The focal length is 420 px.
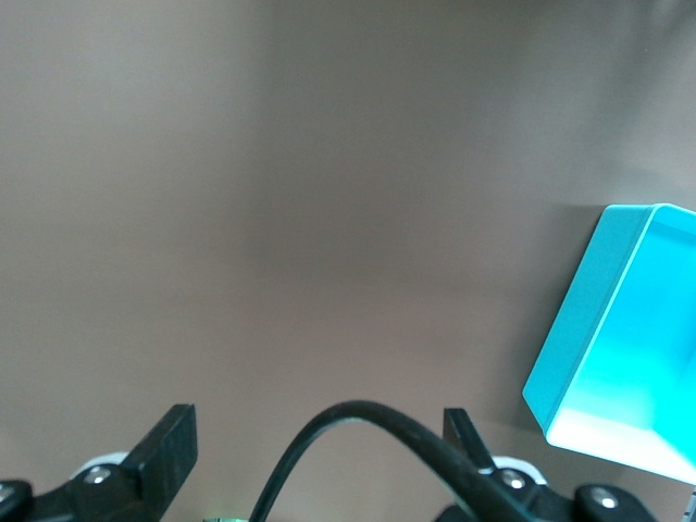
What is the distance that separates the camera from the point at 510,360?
571 millimetres

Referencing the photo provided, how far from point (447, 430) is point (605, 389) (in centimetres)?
56.5

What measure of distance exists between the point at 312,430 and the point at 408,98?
0.42 m

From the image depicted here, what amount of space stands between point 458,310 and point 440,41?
326 mm

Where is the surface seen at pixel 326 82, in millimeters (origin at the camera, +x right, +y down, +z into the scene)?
(-28, -208, 482)

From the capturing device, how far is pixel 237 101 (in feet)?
1.60

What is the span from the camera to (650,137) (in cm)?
50.3

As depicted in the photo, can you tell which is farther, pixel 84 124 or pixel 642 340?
pixel 642 340

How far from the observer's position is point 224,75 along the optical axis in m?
0.48

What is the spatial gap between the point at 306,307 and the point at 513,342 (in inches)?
11.13

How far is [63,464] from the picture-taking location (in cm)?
59.7

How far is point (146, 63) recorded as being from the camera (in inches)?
18.83

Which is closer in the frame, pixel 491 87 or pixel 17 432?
pixel 491 87

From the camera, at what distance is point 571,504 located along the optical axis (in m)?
0.10

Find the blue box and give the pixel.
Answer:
(608, 326)

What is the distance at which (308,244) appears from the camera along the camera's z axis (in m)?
0.53

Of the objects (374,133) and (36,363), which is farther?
(36,363)

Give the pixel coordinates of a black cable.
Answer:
[374,412]

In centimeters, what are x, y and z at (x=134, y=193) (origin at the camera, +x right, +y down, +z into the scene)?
(-26.5, -8.5, 51.2)
